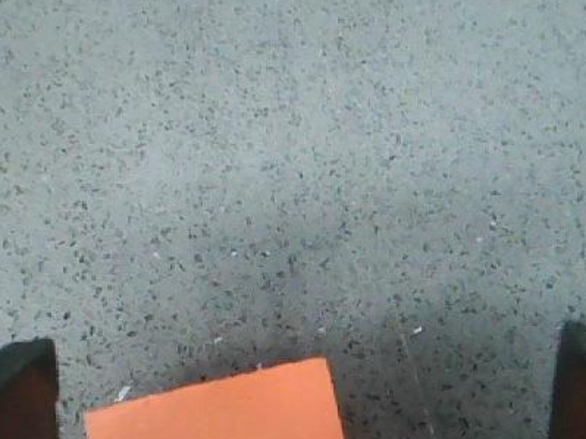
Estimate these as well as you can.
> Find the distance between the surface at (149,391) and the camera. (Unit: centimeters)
23.2cm
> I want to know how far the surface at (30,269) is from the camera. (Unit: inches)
9.7in
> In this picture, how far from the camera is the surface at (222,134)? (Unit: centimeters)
27.0cm
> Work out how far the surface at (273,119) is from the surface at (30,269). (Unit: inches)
4.0in
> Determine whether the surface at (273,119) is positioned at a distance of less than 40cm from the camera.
yes
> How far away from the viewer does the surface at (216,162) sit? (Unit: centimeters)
26.6cm
